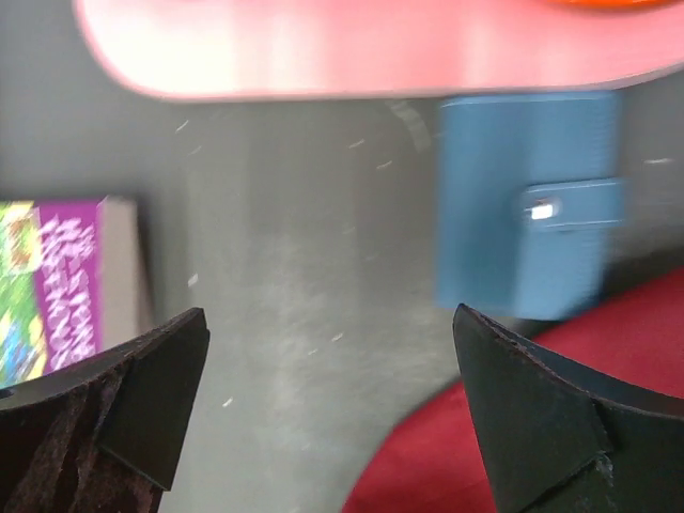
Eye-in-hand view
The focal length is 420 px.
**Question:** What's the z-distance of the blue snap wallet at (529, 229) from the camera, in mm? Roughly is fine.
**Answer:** 194 millimeters

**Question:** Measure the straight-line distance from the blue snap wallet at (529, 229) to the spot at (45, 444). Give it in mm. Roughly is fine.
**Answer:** 191 millimeters

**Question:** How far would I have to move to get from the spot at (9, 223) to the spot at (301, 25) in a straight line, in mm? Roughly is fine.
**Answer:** 249 millimeters

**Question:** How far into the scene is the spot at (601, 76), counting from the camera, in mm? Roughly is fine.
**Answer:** 172 millimeters

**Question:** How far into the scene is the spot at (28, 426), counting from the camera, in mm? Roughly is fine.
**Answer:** 62 millimeters

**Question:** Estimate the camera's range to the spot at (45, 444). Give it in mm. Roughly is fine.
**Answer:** 66 millimeters

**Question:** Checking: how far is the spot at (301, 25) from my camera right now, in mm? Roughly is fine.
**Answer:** 218 millimeters

